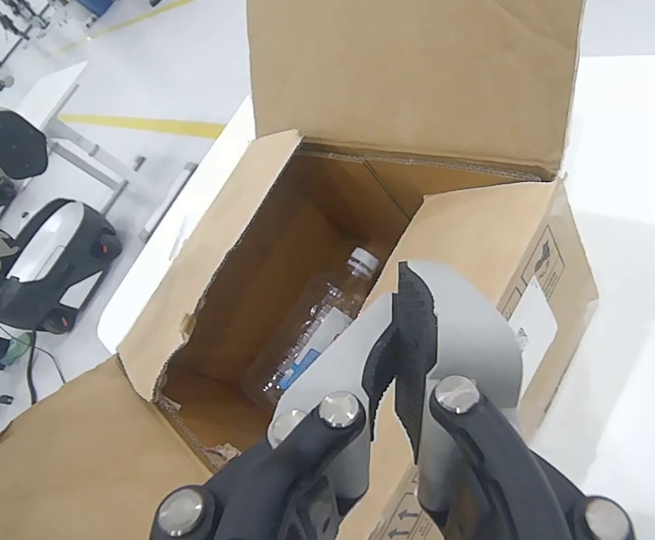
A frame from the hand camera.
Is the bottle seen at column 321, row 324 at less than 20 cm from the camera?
no
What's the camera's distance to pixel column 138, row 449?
approx. 29.2 cm
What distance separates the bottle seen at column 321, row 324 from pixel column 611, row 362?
approx. 25.5 cm
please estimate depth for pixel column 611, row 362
approx. 28.6 cm
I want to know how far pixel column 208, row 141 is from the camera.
approx. 247.0 cm
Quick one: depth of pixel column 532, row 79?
approx. 20.5 cm
